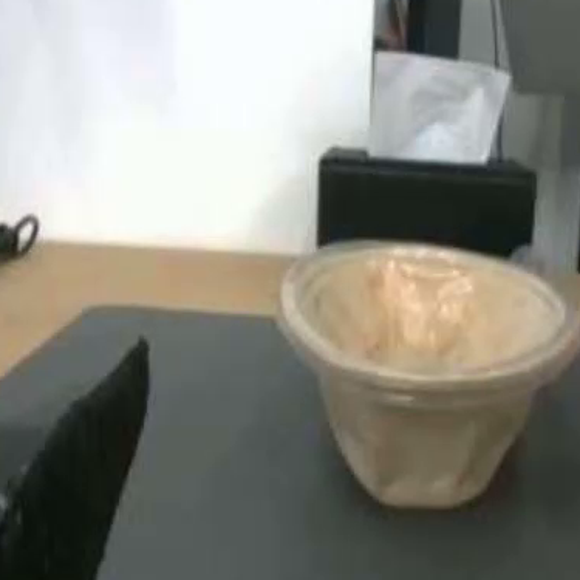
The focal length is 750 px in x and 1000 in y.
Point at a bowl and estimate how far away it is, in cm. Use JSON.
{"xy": [427, 344], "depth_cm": 44.7}
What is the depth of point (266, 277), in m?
0.729
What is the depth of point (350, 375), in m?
0.300
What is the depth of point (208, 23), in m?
0.794
